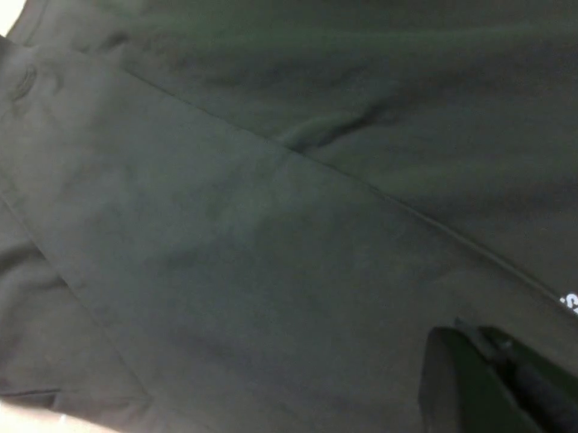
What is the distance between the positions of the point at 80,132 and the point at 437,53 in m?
0.27

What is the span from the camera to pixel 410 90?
36.3 cm

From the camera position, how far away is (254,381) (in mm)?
313

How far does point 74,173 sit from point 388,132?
0.754 feet

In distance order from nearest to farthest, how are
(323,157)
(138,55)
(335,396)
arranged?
(335,396), (323,157), (138,55)

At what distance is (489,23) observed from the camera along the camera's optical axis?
371 mm

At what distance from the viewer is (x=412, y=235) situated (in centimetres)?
32.6

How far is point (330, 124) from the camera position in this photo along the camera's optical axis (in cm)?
36.8

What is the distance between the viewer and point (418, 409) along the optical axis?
287 millimetres

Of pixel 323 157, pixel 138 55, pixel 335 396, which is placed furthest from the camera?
pixel 138 55

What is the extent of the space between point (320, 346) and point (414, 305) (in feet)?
0.19

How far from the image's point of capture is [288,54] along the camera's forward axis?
0.40m

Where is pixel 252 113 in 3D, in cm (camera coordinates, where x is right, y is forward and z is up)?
(-2.6, 38.7, 7.3)

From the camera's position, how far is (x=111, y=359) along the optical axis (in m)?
0.34

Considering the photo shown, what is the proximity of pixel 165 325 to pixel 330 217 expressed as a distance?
0.12 metres

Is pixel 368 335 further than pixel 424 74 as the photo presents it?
No

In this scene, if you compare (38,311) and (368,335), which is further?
(38,311)

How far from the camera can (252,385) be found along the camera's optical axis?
0.31m

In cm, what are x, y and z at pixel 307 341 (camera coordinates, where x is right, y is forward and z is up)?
(1.1, 31.5, -7.2)

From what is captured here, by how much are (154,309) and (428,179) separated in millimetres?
190

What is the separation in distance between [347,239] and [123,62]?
239 mm

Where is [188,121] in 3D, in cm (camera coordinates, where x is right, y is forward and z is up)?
(-7.3, 39.8, 6.9)
